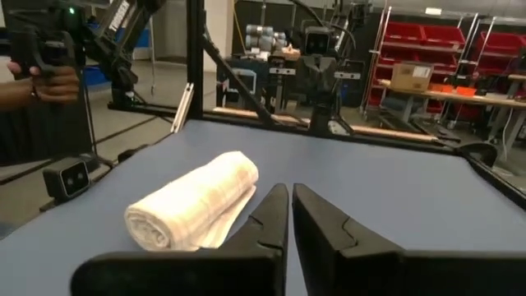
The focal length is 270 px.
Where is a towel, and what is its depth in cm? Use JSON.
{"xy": [179, 220], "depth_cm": 28.2}
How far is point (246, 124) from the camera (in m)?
0.750
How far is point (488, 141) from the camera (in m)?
3.203
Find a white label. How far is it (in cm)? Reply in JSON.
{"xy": [119, 16], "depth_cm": 70.9}
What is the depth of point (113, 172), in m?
0.458
